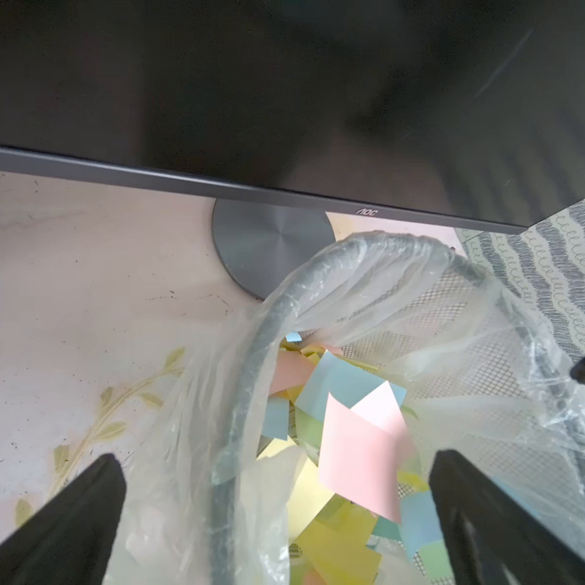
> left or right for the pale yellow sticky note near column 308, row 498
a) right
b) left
a)
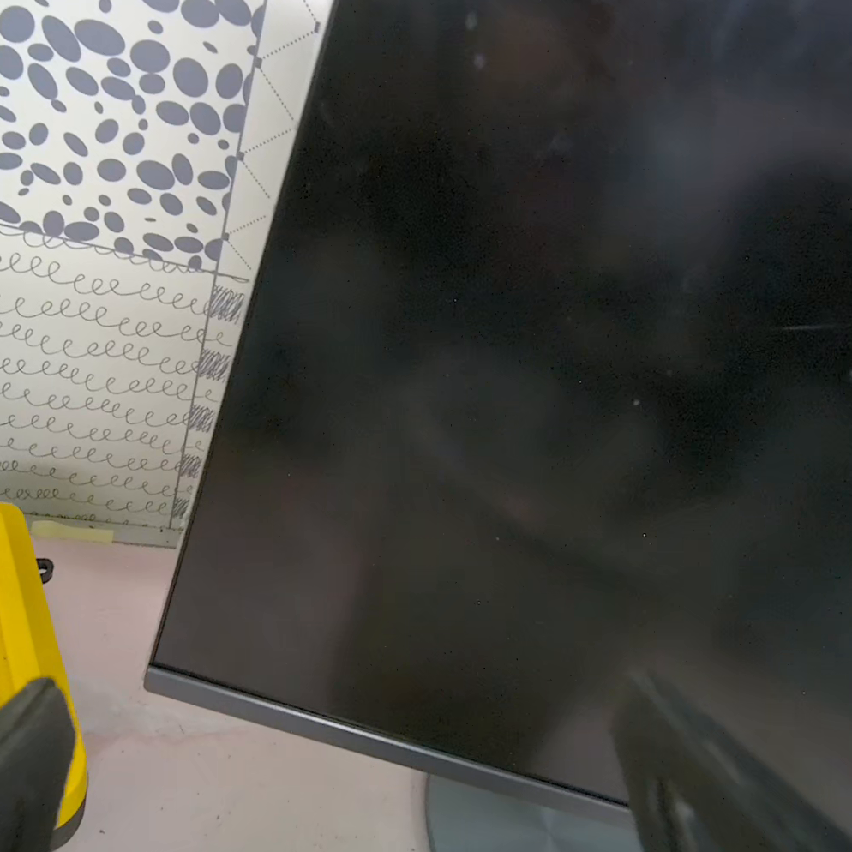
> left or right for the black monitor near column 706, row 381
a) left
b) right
b)
